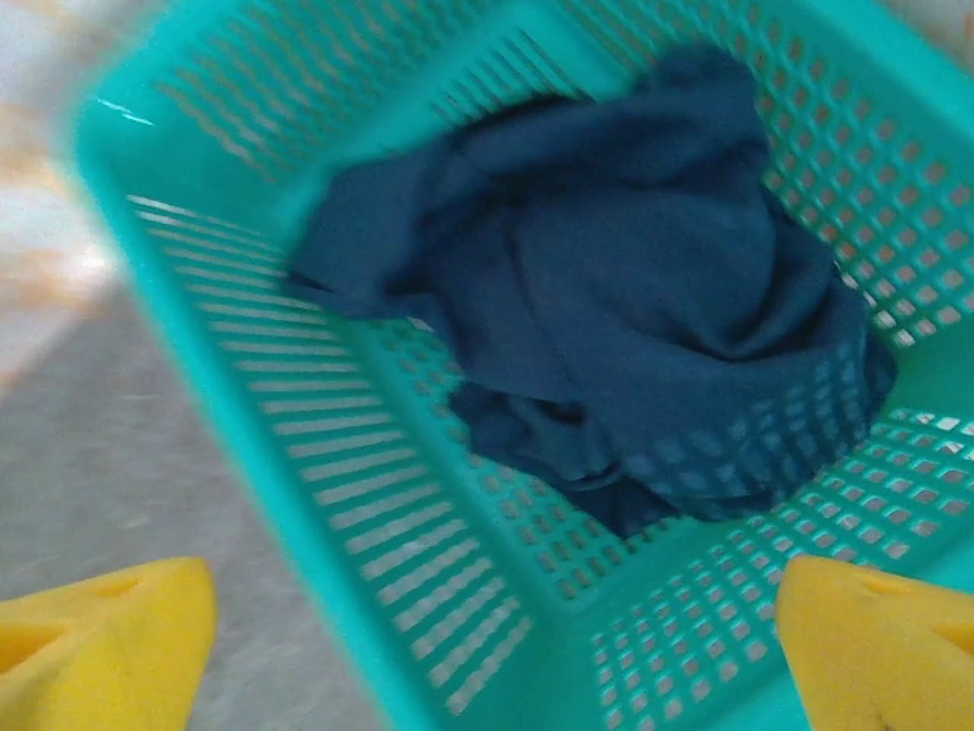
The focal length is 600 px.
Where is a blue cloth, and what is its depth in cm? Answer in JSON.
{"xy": [667, 351], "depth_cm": 19.1}
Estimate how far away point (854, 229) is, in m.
0.230
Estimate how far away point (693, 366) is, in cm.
18.9
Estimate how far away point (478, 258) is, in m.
0.246
